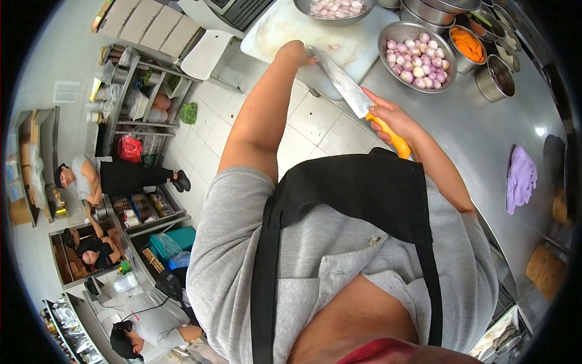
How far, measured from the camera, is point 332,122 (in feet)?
3.996

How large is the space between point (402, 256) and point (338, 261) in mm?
73

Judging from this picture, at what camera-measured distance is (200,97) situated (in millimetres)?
1615

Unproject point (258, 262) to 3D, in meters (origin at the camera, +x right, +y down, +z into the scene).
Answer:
(-0.031, 0.078, 0.158)

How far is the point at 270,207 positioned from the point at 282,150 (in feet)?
3.988

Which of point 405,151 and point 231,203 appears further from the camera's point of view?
point 405,151

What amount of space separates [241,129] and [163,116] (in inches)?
72.06

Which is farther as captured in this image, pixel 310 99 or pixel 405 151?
pixel 310 99

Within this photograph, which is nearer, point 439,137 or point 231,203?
point 231,203

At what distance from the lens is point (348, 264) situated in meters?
0.133

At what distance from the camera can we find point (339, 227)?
0.565 feet

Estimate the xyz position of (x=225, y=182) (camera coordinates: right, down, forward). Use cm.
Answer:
(-8.7, 0.7, 23.4)

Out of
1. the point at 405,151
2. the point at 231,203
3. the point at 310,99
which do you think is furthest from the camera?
the point at 310,99

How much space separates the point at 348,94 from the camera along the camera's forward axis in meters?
0.389

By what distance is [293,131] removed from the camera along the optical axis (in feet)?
4.430

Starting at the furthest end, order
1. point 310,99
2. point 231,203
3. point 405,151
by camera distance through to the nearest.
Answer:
1. point 310,99
2. point 405,151
3. point 231,203

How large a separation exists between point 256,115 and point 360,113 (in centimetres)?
23.2

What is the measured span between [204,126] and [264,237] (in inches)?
69.98

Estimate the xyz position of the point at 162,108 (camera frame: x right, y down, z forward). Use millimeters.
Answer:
(-1292, -684, 1454)

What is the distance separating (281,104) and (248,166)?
0.446 ft

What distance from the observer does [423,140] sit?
299 millimetres

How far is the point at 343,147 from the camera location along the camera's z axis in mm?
1203

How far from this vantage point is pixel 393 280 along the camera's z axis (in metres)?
0.119
